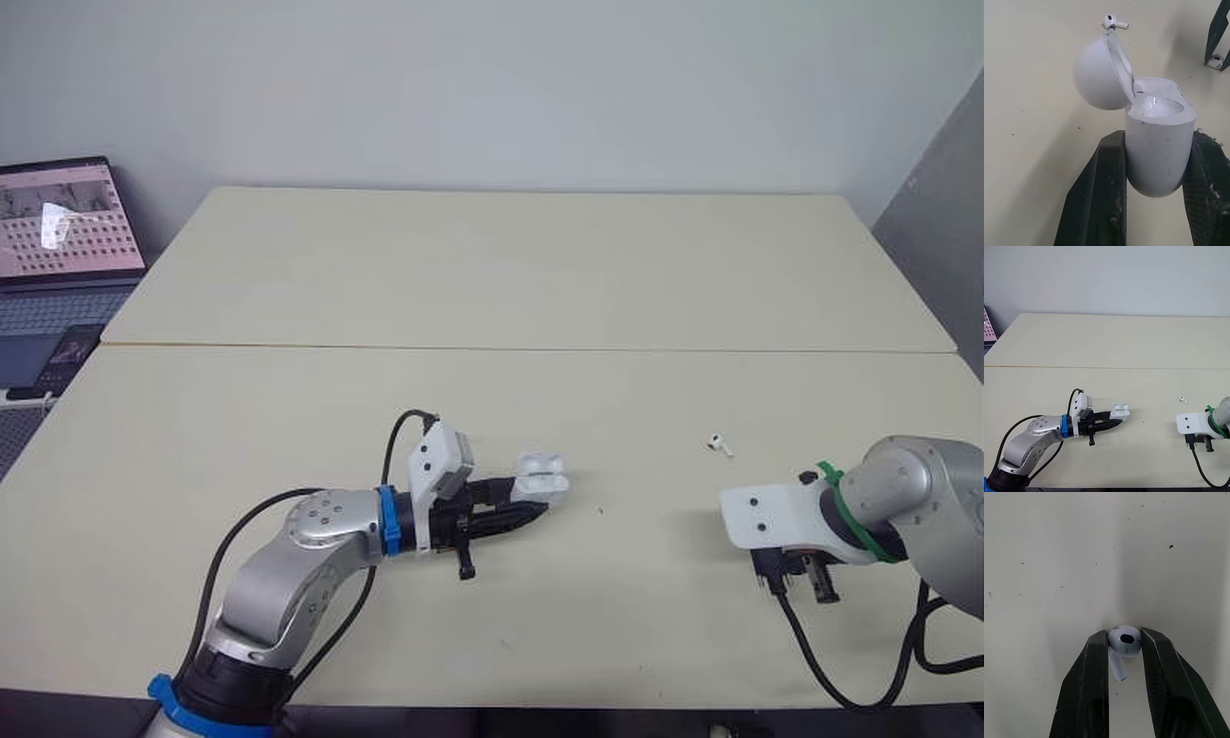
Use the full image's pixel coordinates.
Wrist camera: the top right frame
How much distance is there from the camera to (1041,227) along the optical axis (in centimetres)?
13.7

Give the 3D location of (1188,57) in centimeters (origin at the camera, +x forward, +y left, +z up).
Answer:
(29.4, -9.6, 7.8)

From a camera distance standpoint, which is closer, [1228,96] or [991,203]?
[991,203]

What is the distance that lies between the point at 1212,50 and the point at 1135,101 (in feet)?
0.741

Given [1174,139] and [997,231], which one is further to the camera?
[997,231]

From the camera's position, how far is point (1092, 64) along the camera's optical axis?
0.241 feet

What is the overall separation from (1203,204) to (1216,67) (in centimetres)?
26.0

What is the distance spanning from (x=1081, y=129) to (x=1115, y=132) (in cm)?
10.2

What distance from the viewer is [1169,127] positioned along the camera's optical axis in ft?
0.219

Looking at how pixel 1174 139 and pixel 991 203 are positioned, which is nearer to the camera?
pixel 1174 139

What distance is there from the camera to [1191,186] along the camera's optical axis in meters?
0.072

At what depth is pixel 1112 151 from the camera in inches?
2.86

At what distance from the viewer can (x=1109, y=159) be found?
0.070 meters

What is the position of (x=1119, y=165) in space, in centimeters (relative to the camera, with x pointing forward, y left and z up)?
(6.8, -0.3, -1.1)

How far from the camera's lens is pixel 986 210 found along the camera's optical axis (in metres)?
0.137

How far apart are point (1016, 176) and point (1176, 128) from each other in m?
0.114

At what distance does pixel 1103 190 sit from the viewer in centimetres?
6.4
